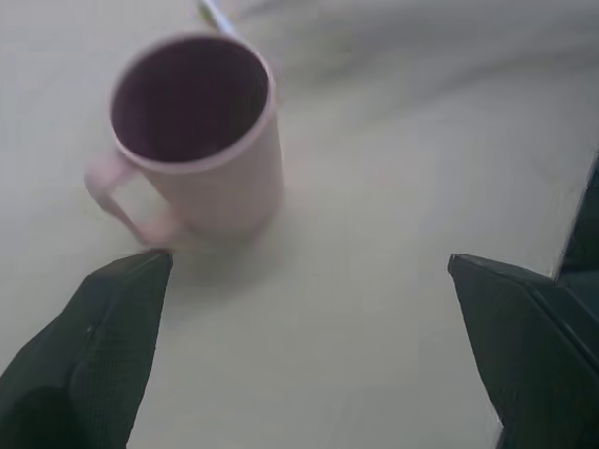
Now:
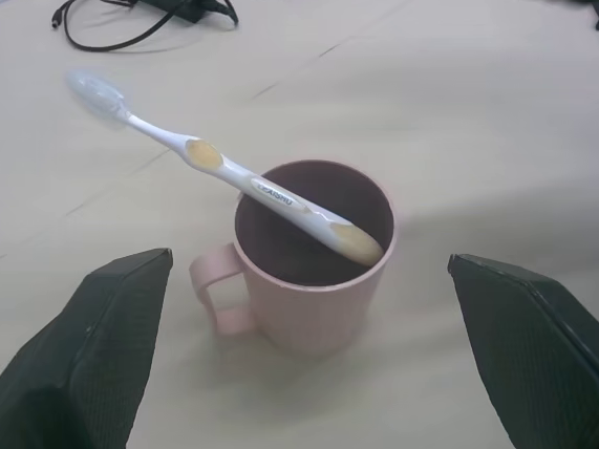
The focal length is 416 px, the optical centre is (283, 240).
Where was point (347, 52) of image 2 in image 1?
out of view
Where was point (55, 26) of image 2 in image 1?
out of view
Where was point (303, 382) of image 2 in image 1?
[240, 261]
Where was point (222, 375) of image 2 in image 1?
hidden
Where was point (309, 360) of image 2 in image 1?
[240, 240]
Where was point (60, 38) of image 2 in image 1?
out of view
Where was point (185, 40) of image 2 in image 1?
out of view
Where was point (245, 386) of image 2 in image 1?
[187, 281]
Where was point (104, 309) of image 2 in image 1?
on the gripper
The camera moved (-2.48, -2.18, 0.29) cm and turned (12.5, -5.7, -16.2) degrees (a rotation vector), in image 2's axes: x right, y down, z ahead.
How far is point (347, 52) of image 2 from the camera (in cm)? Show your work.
Same point in image 1: out of view, so can't triangulate
Depth ≈ 45.3 cm
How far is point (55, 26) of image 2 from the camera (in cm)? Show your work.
Same point in image 1: out of view, so can't triangulate
Depth ≈ 50.5 cm
